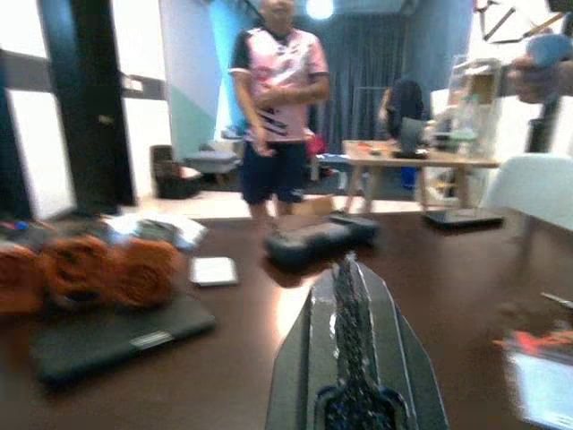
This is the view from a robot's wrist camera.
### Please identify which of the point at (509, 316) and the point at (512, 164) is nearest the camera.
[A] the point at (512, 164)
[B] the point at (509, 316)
[B] the point at (509, 316)

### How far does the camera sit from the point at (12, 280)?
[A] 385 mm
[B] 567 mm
[A] 385 mm

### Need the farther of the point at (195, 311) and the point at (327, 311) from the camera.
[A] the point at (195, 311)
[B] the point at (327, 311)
[A] the point at (195, 311)

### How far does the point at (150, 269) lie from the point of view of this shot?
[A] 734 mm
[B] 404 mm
[B] 404 mm

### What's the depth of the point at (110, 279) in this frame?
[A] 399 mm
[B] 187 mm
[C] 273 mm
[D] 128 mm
[A] 399 mm

